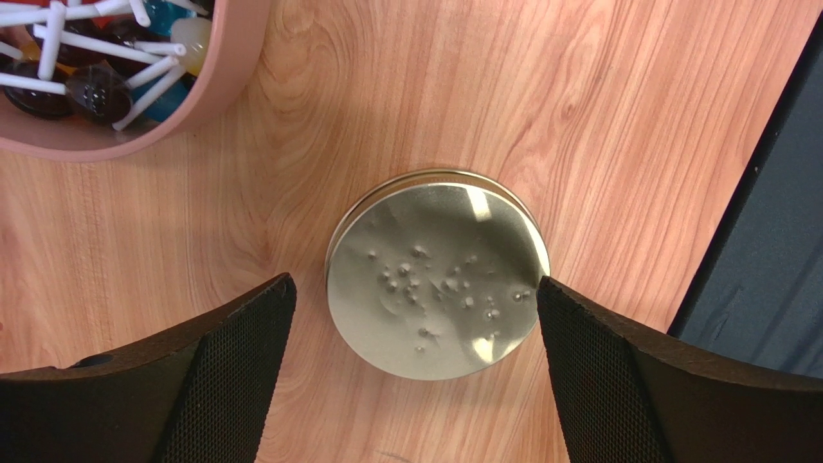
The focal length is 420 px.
Please estimate the fingertips' distance from the lid. Reply in plain English.
=> Distance is 0.013 meters.
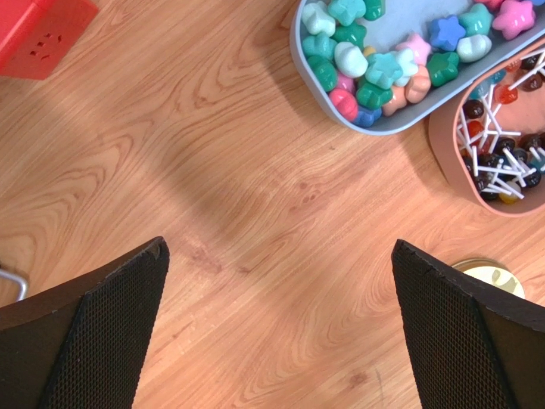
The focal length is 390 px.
Please estimate the fingertips' distance from the grey-blue tray @ (414,121). Reply in plain English.
=> Distance is 0.137 meters.
